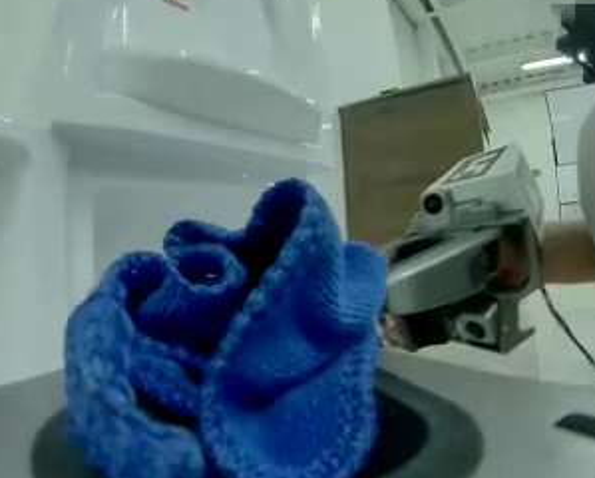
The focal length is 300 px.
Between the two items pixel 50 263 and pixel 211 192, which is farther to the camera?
pixel 211 192

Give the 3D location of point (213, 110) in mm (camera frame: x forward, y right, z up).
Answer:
(205, -62, 96)

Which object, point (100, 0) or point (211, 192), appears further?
point (211, 192)

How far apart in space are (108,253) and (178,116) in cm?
11.6

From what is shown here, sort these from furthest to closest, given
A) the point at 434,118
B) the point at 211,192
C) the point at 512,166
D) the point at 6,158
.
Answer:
the point at 434,118
the point at 211,192
the point at 512,166
the point at 6,158

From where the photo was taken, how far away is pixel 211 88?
189mm

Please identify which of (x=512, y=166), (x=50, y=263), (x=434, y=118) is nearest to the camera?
(x=50, y=263)

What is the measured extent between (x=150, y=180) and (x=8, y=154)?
0.374 ft

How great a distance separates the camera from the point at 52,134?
0.14 m

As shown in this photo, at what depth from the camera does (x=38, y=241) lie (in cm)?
13.6

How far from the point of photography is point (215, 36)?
244 millimetres

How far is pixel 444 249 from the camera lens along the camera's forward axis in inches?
7.18

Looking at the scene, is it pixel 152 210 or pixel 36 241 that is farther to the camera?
pixel 152 210

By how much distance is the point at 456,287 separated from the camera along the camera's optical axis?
0.17 m

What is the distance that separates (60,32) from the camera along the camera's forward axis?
12.2 centimetres

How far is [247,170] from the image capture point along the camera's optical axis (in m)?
0.28

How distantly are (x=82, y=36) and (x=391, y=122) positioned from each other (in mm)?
931

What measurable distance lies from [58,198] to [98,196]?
0.04m

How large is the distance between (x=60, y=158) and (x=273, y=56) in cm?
26.1

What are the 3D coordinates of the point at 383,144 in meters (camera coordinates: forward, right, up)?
(0.938, 0.283, 0.298)

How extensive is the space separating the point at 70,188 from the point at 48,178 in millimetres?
29

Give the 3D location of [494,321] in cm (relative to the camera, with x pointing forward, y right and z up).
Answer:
(21.3, 14.8, -6.5)

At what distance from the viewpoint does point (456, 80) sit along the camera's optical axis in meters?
0.79
